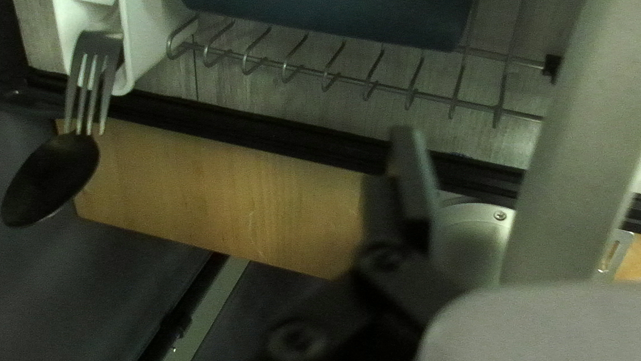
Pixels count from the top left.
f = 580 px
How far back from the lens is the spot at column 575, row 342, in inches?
2.8in

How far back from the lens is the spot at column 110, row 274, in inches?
25.1in

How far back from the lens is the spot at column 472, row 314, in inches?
3.1in

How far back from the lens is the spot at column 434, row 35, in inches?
11.6in

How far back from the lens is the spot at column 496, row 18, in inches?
14.2in

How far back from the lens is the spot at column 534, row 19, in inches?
13.9in

